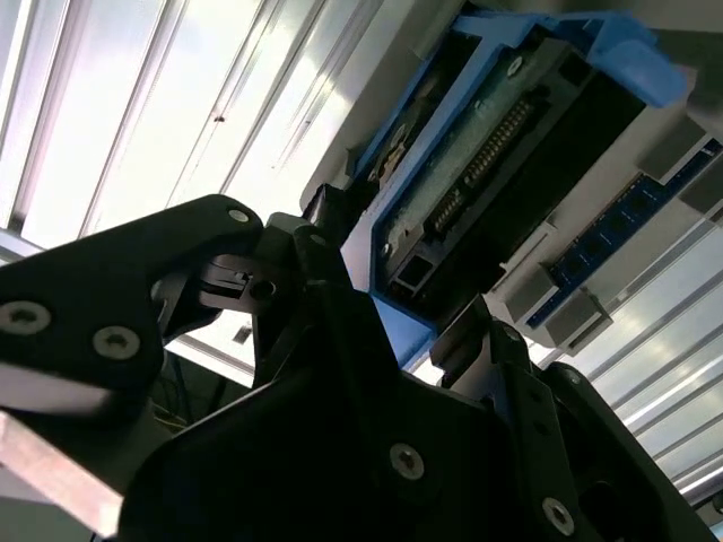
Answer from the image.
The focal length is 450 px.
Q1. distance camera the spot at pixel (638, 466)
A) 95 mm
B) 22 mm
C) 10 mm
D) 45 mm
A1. A

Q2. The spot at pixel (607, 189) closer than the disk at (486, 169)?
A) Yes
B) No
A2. B

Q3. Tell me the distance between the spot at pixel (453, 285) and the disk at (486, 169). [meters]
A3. 0.030 m

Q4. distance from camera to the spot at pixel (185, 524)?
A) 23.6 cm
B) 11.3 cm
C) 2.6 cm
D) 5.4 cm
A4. D

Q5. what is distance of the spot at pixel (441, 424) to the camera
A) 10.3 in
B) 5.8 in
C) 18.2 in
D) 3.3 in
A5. D

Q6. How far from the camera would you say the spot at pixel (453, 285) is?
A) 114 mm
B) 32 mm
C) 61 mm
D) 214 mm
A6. A

